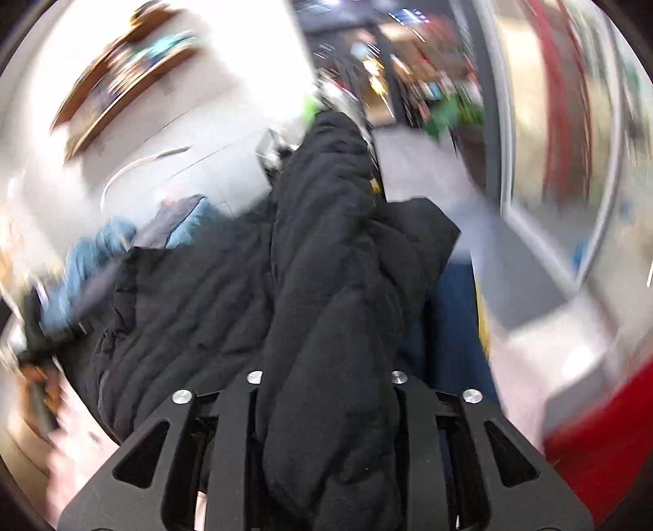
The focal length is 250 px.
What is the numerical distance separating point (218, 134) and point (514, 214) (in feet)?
6.42

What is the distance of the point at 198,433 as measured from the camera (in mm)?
61

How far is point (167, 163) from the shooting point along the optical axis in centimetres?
119.7

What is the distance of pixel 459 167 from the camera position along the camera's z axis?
2.19 metres

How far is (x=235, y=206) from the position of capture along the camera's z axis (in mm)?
1422

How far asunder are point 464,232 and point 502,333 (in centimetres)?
80.0

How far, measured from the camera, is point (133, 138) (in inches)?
41.22

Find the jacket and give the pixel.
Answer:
(327, 245)

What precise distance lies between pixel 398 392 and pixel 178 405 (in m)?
0.07

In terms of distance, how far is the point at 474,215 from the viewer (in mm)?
1608

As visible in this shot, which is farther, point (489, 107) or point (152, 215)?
point (152, 215)

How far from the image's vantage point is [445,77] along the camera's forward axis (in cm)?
264.3

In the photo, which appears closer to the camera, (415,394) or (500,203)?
(415,394)

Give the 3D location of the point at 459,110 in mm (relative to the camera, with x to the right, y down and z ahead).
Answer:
(1046, -1212, 1458)

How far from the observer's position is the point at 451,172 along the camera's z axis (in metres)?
2.16

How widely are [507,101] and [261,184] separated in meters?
1.52

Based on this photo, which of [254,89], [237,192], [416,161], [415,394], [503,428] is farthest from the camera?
[416,161]

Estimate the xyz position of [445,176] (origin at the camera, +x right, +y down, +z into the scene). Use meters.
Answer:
(1.183, -0.885, 2.137)
